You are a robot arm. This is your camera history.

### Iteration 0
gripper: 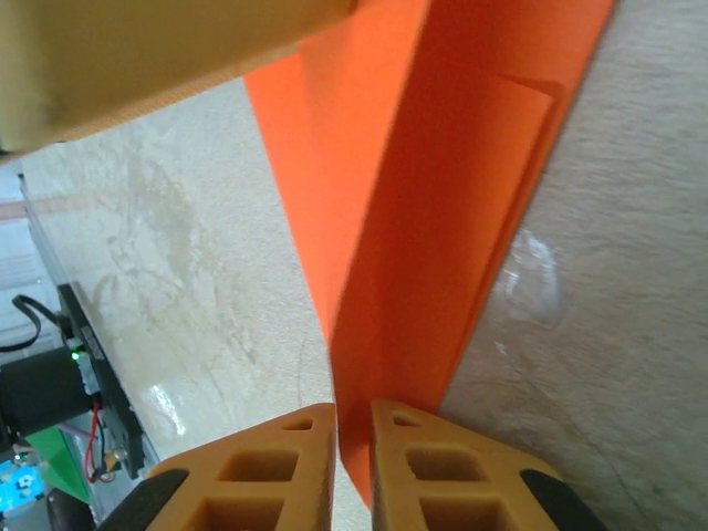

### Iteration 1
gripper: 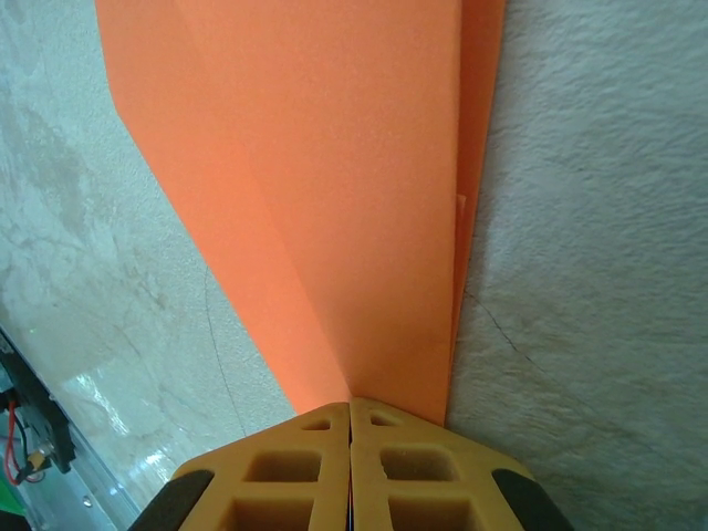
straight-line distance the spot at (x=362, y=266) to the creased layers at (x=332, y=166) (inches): 0.7
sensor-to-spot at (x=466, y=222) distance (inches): 2.5
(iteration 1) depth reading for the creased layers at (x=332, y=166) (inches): 2.9
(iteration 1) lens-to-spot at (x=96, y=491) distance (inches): 12.5
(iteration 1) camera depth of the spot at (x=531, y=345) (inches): 2.5
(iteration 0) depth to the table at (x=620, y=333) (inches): 2.2
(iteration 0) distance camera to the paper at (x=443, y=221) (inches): 2.8
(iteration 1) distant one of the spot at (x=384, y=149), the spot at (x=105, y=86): spot at (x=105, y=86)
